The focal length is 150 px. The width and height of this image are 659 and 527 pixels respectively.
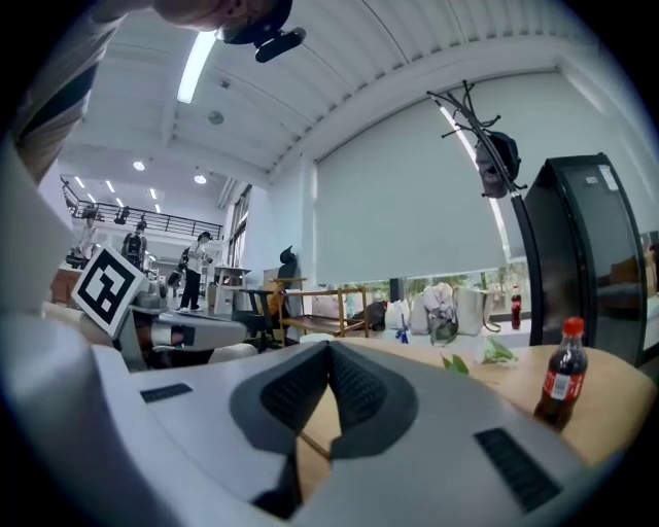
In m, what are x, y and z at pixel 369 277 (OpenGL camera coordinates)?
(0.341, -0.125, -1.397)

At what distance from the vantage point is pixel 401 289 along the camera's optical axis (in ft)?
4.00

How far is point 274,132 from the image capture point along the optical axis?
1.90 metres

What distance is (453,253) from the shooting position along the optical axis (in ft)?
3.08

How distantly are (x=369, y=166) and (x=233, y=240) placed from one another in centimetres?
634.8

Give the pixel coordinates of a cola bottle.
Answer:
(559, 386)

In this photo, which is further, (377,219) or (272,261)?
(272,261)

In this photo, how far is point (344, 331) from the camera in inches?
30.72

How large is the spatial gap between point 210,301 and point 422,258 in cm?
359.3

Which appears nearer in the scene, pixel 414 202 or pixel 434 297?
pixel 434 297

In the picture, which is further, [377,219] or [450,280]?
[377,219]

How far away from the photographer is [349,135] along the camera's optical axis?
175.6cm

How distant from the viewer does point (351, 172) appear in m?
1.70

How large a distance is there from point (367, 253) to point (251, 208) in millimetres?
3416

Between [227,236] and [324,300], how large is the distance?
681.2 cm

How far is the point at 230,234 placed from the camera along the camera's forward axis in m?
6.23

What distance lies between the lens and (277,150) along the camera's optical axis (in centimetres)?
227.9

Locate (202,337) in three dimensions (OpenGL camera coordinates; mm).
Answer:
(-132, -75, -123)
